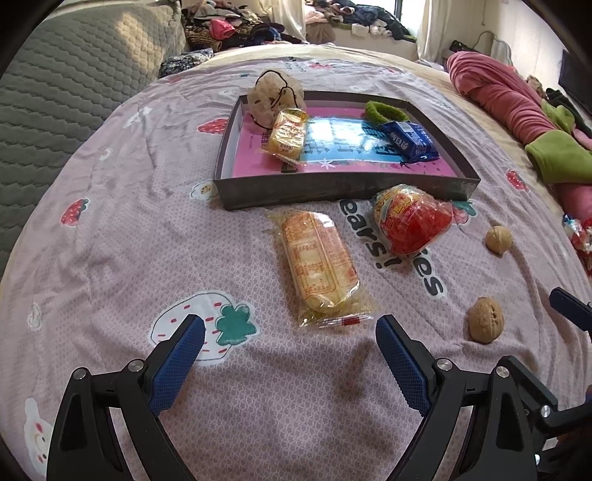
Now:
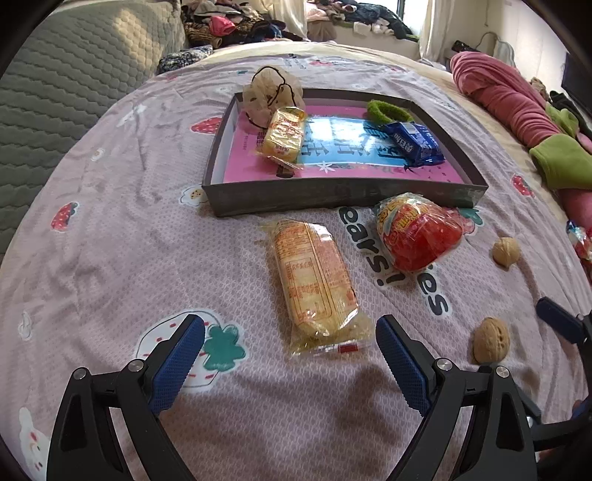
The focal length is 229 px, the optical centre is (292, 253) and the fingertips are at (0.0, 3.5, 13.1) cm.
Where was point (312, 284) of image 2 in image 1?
[317, 263]
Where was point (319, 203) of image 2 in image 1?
[321, 196]
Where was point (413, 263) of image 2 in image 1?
[407, 246]
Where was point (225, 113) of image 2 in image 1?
[231, 115]
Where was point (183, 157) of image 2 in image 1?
[192, 155]
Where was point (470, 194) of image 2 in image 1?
[464, 187]
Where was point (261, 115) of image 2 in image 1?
[265, 116]
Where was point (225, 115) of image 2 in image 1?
[231, 117]
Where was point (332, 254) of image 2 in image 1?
[334, 238]
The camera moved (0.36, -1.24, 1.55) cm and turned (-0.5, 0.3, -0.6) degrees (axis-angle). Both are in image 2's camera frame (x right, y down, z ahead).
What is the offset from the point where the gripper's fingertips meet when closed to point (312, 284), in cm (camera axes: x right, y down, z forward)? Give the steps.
Same point in image 1: (317, 263)
Lens distortion: small
Without the rotation = (317, 263) rotated by (0.5, -0.3, 0.6) degrees = (316, 261)
Parallax in y = 261 - 284 = -23 px
Pixels from centre = 261 - 253 = 8 px
Depth = (focal length · move down - pixels from centre · move ahead) / parallax = (229 · (-1.24) - 8 · 1.55) / (-23) = (-283.96 - 12.4) / (-23) = -296.36 / (-23) = 12.9 cm
Right of the camera = (x - centre x) · depth / focal length = (312 - 292) · 12.9 / 229 = 1.1 cm
Down from the camera = (y - centre y) · depth / focal length = (284 - 253) · 12.9 / 229 = 1.7 cm
Offset = (right, down, depth) - fingertips = (1.1, 1.7, 12.9) - (0.0, 3.5, 13.1) = (1.1, -1.8, -0.2) cm
Is that point where the fingertips would close? maybe
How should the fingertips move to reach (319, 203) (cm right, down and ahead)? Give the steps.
Same point in image 1: (321, 196)
Lens distortion: small
Without the rotation = (321, 196) rotated by (0.5, -0.3, 0.6) degrees = (320, 194)
Parallax in y = 194 - 203 = -9 px, too small to triangulate
Estimated depth ≈ 19.6 cm
Right of the camera = (x - centre x) · depth / focal length = (319 - 292) · 19.6 / 229 = 2.3 cm
Down from the camera = (y - centre y) · depth / focal length = (203 - 253) · 19.6 / 229 = -4.3 cm
Offset = (right, down, depth) - fingertips = (2.3, -4.3, 19.6) - (0.0, 3.5, 13.1) = (2.3, -7.8, 6.5) cm
Is that point where the fingertips would close? no
